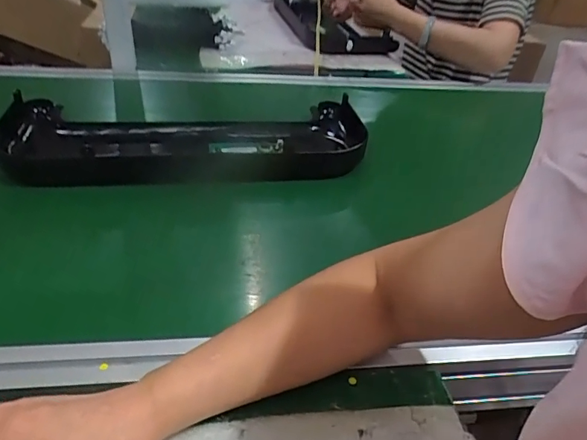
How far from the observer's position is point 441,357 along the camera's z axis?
403 mm

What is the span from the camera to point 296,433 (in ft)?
1.100

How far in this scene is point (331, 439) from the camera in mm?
333

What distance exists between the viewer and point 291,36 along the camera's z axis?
3.505ft

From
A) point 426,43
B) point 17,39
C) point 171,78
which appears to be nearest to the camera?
point 171,78

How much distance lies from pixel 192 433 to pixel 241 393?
0.142ft

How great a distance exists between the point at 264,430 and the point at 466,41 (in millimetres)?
927

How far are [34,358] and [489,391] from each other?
1.319ft

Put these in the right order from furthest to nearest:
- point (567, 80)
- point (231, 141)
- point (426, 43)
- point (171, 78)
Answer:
point (426, 43)
point (171, 78)
point (231, 141)
point (567, 80)

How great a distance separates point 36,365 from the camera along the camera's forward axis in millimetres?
373

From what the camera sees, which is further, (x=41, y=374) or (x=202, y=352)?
(x=41, y=374)

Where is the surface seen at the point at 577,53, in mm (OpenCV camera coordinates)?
(136, -80, 225)

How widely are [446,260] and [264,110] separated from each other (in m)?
0.723

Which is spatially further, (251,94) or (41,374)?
(251,94)

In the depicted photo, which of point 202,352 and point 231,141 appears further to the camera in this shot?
point 231,141

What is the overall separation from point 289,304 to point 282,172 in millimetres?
300

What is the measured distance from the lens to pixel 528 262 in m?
0.213

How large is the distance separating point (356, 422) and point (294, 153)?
34.6 centimetres

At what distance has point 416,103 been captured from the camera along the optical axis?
3.082ft

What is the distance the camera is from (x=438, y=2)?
1177mm

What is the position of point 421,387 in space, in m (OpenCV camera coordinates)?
(0.105, 0.137, 0.385)

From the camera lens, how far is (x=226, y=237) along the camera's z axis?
615mm

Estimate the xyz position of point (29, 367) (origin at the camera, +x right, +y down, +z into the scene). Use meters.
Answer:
(-0.207, 0.116, 0.371)
